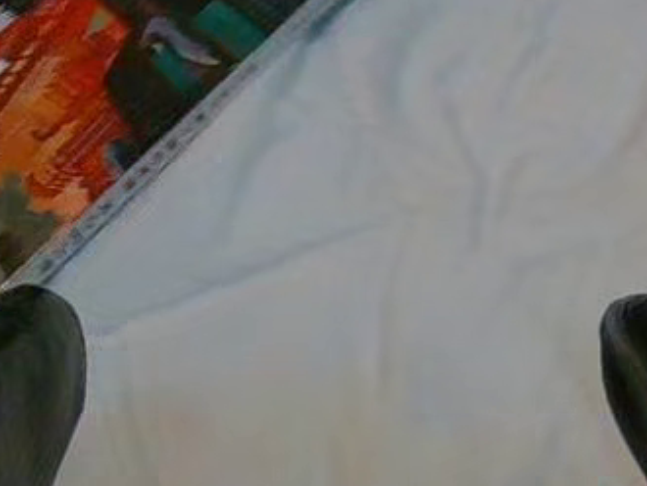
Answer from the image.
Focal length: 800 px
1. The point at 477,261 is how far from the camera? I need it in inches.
8.4 inches.
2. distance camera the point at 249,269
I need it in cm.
21.1 centimeters.
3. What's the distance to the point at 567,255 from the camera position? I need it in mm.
213 millimeters.
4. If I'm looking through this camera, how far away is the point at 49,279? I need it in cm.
20.7 centimeters.
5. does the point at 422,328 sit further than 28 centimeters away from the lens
No.
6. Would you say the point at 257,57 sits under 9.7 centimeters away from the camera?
No.
